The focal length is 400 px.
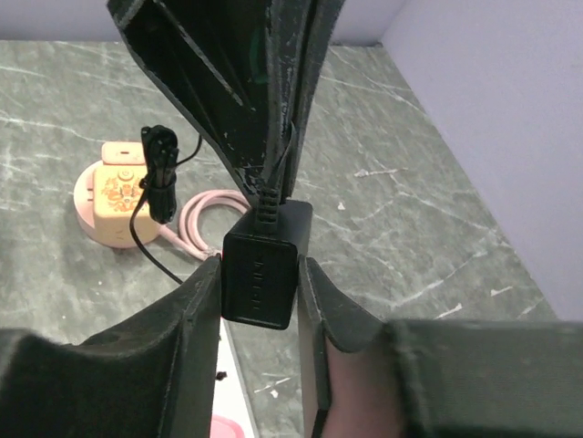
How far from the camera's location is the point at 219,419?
0.323m

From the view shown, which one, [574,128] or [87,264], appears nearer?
[87,264]

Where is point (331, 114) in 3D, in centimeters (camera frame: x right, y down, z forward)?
(6.3, -16.8, 63.8)

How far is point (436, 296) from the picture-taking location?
533mm

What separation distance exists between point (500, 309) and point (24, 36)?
75.7cm

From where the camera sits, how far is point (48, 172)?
16.89 inches

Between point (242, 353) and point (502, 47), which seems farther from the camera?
point (502, 47)

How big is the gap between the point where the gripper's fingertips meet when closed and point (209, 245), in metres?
0.306

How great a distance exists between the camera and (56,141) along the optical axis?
17.71 inches

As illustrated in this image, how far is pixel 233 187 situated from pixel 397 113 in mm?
356

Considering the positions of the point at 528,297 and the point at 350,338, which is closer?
the point at 350,338

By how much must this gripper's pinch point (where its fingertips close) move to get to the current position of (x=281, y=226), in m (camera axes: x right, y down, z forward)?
(0.007, -0.015, -0.004)

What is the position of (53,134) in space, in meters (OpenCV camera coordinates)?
(-0.281, -0.099, 0.453)

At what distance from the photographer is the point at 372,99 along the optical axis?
69.7 cm

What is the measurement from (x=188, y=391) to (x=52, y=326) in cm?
35.4

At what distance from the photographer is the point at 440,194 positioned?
2.081 ft

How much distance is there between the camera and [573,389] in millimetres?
32

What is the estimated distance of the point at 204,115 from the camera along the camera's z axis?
14.4 centimetres

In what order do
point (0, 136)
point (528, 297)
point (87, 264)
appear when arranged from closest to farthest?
point (87, 264), point (0, 136), point (528, 297)

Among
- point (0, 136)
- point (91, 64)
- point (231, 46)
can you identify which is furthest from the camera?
point (91, 64)

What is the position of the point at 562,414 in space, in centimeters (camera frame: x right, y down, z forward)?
(2.1, 1.5, 3.0)

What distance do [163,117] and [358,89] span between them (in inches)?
13.71

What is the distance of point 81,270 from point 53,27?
360mm

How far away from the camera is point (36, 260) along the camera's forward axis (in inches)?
15.04

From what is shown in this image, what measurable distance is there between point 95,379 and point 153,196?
0.558 feet

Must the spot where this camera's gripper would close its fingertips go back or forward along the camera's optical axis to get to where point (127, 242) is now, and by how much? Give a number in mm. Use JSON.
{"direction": "forward", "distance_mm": 239}

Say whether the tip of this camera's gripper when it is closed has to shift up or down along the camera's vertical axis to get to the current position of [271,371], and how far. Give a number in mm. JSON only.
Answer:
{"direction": "down", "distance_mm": 140}
